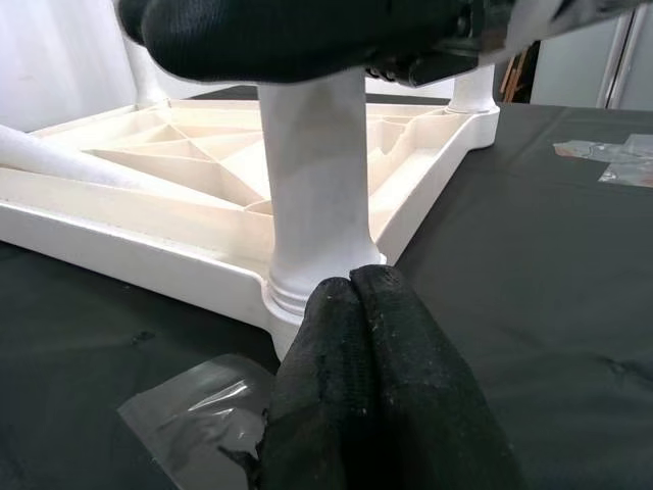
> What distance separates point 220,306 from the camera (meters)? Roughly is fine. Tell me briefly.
About 0.21 meters from the camera.
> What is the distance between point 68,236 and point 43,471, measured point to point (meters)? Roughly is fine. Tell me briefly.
roughly 0.15 meters
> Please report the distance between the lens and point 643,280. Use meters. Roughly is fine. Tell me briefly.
About 0.22 meters from the camera.
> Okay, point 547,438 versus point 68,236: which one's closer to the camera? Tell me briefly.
Should be point 547,438.
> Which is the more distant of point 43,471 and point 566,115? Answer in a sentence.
Point 566,115 is the farther one.
